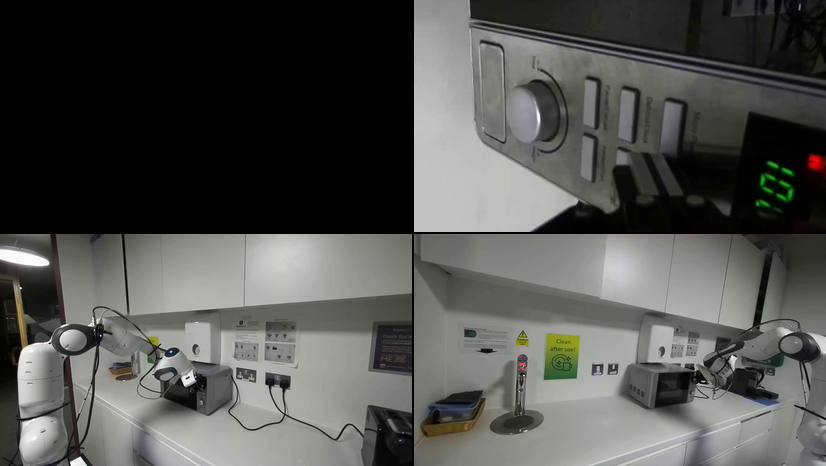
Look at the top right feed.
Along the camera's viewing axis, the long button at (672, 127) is 16.4 centimeters out.
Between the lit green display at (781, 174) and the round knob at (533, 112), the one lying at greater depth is the round knob.
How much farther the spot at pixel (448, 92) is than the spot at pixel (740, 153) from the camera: 12.0 centimeters.
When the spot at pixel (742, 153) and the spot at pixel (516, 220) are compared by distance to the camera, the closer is the spot at pixel (742, 153).
